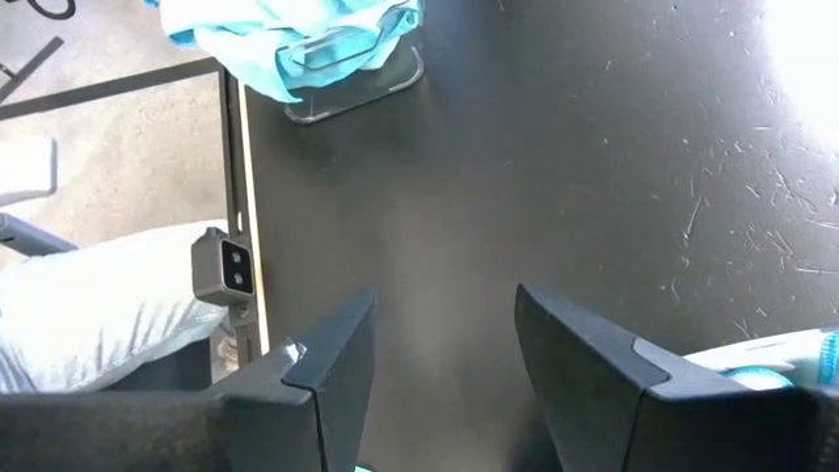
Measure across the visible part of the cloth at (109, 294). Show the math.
Physical size ~ 18.9 cm
Edges: (98, 245), (128, 372)
Apparent size = sqrt((128 - 98)**2 + (372 - 245)**2) = 130 px
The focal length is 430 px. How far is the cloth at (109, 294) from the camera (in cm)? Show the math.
Distance from the camera = focal length * physical size / apparent size = 430 * 18.9 / 130 = 62.5 cm
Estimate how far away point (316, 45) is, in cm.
31.8
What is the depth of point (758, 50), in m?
0.385
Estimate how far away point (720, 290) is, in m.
0.324
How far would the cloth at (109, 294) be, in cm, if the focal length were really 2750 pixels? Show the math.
Distance from the camera = focal length * physical size / apparent size = 2750 * 18.9 / 130 = 399.8 cm
